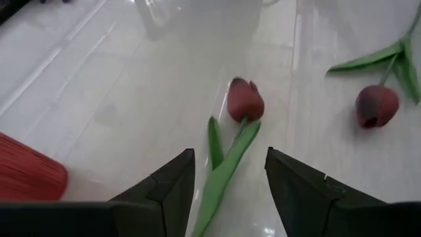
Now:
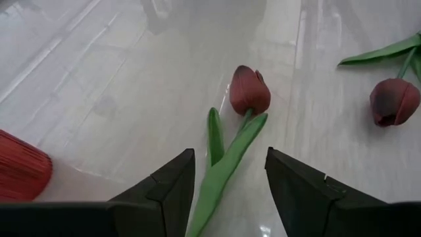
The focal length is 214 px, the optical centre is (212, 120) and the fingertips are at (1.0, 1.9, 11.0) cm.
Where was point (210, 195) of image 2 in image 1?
[211, 197]
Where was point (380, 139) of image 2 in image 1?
[365, 140]
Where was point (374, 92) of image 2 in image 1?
[359, 98]
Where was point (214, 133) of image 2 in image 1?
[213, 141]
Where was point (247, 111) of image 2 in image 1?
[243, 119]
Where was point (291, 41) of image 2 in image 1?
[286, 47]
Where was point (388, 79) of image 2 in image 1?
[370, 86]
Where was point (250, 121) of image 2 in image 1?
[245, 129]
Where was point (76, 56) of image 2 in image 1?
[76, 65]
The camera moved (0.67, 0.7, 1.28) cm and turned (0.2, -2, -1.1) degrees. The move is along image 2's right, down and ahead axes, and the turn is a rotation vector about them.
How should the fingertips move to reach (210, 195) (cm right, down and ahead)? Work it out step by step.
In image 1: (211, 197)
Lens distortion: small
Corrected for the turn = (211, 197) rotated by (-0.2, 2, 1.1) degrees = (217, 198)
Parallax in x = 217 - 210 = 7 px, too small to triangulate
Depth by eye ≈ 17.2 cm
Right of the camera = (x - centre x) × depth / focal length = (210 - 212) × 17.2 / 214 = -0.2 cm
Down from the camera = (y - centre y) × depth / focal length = (195 - 120) × 17.2 / 214 = 6.0 cm
From the fingertips = (right, down, depth) - fingertips = (-0.2, 6.0, 17.2) - (1.0, 1.9, 11.0) = (-1.2, 4.1, 6.2) cm
Between the fingers? no
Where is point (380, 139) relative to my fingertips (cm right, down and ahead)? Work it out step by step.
In image 1: (365, 140)
Lens distortion: small
Corrected for the turn = (365, 140) rotated by (-0.2, 2, 1.1) degrees = (376, 144)
Parallax in y = 144 - 139 = 5 px, too small to triangulate
Depth by eye ≈ 19.7 cm
Right of the camera ≈ 15.7 cm
Down from the camera ≈ 1.8 cm
From the fingertips = (right, down, depth) - fingertips = (15.7, 1.8, 19.7) - (1.0, 1.9, 11.0) = (14.7, -0.1, 8.7) cm
Between the fingers? no
